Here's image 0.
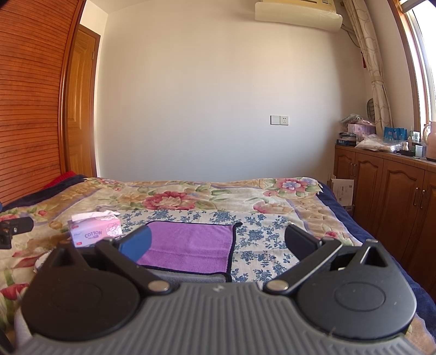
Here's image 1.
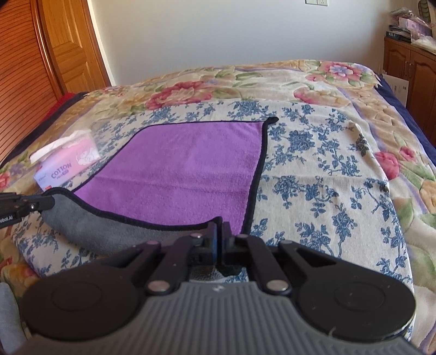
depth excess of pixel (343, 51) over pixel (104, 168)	0.8 m
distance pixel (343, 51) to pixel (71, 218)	1.8 m
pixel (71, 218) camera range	0.2 m
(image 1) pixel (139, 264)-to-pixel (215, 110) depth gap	0.4 m
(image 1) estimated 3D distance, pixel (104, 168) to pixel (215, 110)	0.3 m
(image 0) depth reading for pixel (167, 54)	1.7 m
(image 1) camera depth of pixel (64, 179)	0.3 m
